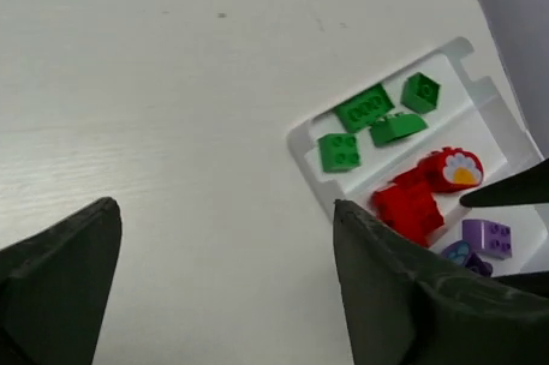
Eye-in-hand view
Counting pixel columns from the left edge, does the purple lego at pixel (487, 237) sit in a higher-numbered column than the small square green lego at pixel (338, 149)?

Yes

Would pulling the purple lego at pixel (487, 237) toward the small square green lego at pixel (338, 149) mean dragging it to the left in the image?

Yes

If the image is covered over from the top downward, is the purple lego at pixel (487, 237) hidden before the small square green lego at pixel (338, 149)?

No

